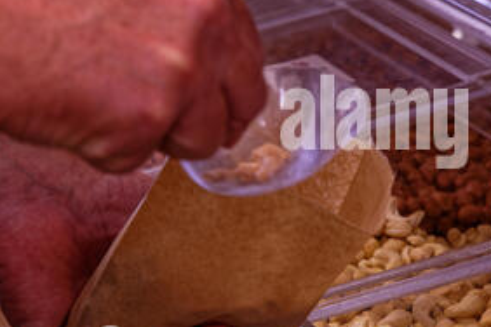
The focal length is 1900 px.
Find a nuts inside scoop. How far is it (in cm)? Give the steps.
Pixel: (253, 166)
Opposite edges: (209, 181), (289, 153)
Size in pixels = √((289 - 209)² + (181 - 153)²) = 85 px
Actual size ≈ 3.7 cm
Distance from the camera = focal length × actual size / size in pixels = 1900 × 3.7 / 85 = 82.7 cm
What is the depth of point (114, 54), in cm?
74.2
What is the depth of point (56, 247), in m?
1.000
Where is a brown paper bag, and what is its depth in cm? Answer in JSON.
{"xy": [227, 258], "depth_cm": 88.6}
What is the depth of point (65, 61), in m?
0.742
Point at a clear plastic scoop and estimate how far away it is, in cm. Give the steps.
Pixel: (267, 143)
Opposite edges: (221, 193), (328, 73)
Size in pixels = √((328 - 221)² + (193 - 73)²) = 161 px
Actual size ≈ 7.0 cm
Distance from the camera = focal length × actual size / size in pixels = 1900 × 7.0 / 161 = 82.6 cm
